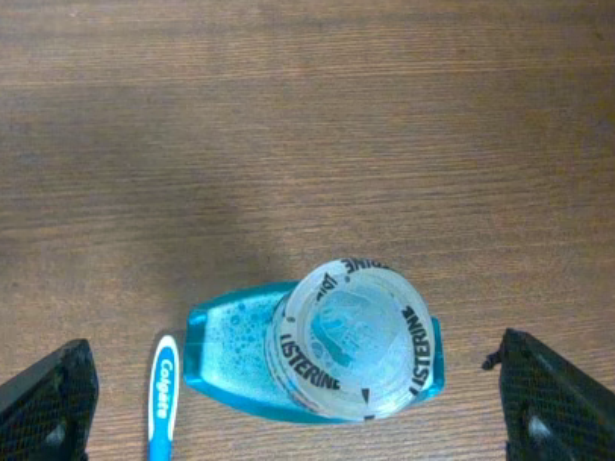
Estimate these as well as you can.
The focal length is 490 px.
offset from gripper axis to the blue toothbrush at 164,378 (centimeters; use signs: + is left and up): +6, -11
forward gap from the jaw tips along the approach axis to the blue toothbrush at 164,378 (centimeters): 11
